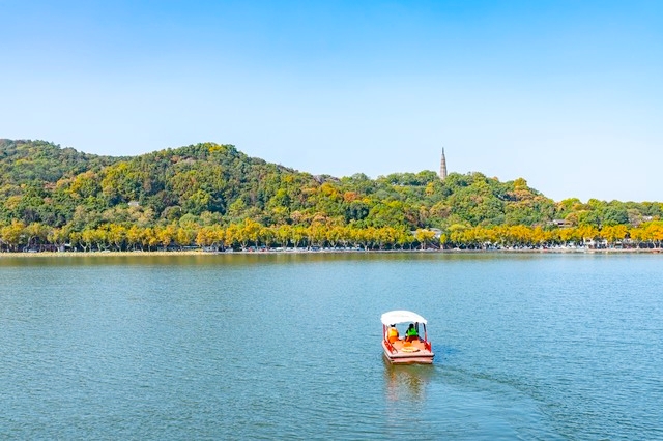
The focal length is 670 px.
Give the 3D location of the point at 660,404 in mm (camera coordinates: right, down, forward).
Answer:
(11254, 6292, 22797)

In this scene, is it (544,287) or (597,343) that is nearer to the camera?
(597,343)

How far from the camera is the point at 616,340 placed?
33719mm

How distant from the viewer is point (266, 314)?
4409 cm

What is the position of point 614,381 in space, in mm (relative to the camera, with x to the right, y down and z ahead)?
(10910, 6203, 25656)

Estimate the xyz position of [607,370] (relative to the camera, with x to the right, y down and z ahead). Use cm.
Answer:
(1135, 615, 2739)

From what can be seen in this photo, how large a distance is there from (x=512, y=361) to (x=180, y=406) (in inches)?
561

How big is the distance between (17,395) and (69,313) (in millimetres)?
21174

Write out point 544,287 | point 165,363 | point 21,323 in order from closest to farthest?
1. point 165,363
2. point 21,323
3. point 544,287

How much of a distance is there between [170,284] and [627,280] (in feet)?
156

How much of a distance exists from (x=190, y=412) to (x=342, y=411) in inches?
204

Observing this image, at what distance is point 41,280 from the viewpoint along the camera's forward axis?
234 feet

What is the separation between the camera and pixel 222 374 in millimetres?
27562

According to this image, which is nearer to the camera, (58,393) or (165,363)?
(58,393)

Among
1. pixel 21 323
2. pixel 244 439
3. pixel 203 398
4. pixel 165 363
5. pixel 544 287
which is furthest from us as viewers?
pixel 544 287

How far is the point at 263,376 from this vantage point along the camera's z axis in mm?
27047

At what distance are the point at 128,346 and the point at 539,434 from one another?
68.9 ft

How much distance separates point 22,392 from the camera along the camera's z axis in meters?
24.9

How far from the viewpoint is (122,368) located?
1129 inches

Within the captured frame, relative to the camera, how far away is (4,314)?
146ft

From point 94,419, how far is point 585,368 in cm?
1927

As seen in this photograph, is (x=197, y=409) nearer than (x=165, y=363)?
Yes

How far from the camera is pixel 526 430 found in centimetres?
2033
